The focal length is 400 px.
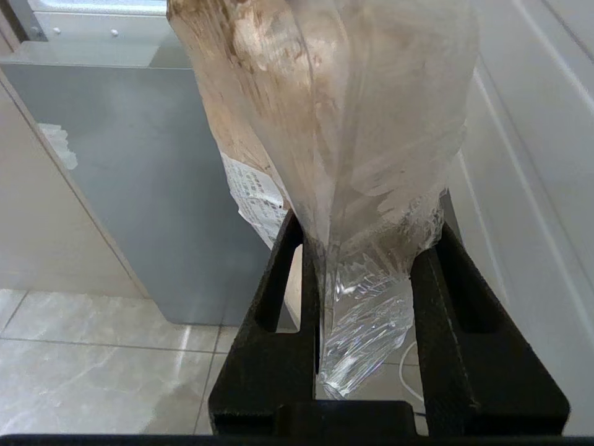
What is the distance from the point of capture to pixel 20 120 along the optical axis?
74.2 cm

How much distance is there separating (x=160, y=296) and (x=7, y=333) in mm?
479

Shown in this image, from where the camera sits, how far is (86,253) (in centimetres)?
104.0

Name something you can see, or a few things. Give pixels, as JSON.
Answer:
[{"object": "printed label", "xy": [253, 192]}]

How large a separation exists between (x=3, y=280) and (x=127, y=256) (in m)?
0.552

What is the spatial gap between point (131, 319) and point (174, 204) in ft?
1.844

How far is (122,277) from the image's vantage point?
1115 mm

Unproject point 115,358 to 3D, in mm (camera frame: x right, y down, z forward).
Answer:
(-468, 350, 1081)

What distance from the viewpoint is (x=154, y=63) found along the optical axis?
0.543 meters

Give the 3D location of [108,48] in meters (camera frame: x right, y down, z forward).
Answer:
(-0.262, -0.244, 0.583)

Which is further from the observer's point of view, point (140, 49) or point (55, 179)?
point (55, 179)

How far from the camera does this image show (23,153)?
0.803 meters

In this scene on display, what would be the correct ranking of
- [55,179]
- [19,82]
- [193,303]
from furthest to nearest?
1. [193,303]
2. [55,179]
3. [19,82]

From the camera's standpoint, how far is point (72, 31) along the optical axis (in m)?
0.611

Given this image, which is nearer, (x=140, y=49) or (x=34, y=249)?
(x=140, y=49)

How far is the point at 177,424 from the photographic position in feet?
3.162

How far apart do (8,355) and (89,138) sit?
795 millimetres

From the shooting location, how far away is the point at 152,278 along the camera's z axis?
950 mm
